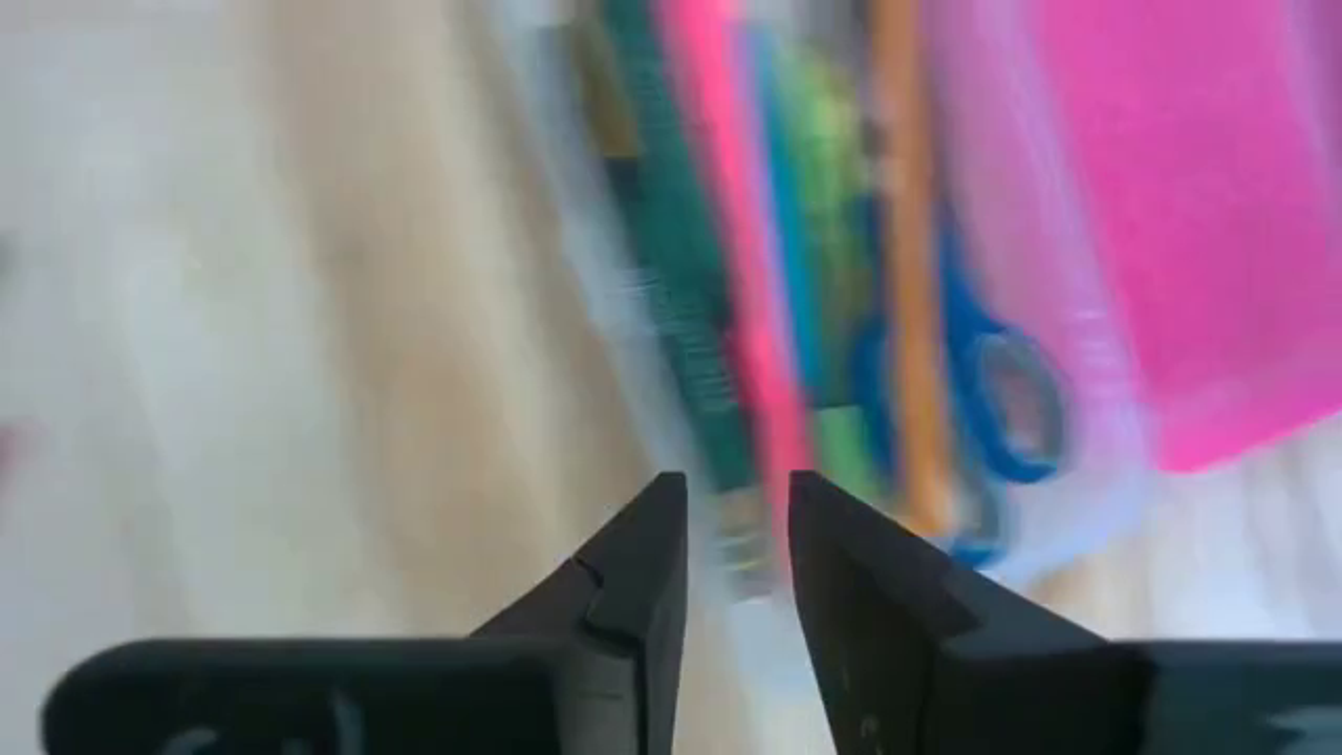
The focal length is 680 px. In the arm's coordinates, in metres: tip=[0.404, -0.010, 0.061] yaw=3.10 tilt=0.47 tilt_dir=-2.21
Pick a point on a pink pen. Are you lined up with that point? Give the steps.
Pink pen: at (705, 55)
Spot straight below the gripper: (635, 459)
Error right in the image ≈ 0.013 m
Error up in the image ≈ 0.103 m
Image right, in the arm's axes = (cos(yaw), sin(yaw)) = (cos(3.10), sin(3.10)) = (-0.999, 0.042)
Image up, in the arm's axes = (-sin(yaw), cos(yaw)) = (-0.042, -0.999)
Move = error right * image right + error up * image up = 0.013 * (-0.999, 0.042) + 0.103 * (-0.042, -0.999) = (-0.017, -0.102) m
Target = tip + move = (0.404, -0.010) + (-0.017, -0.102) = (0.387, -0.112) m
Length of the move = sqrt((-0.017)^2 + (-0.102)^2) = 0.103 m
Lined up (within 0.02 m)? 0.103 >= 0.02, so no
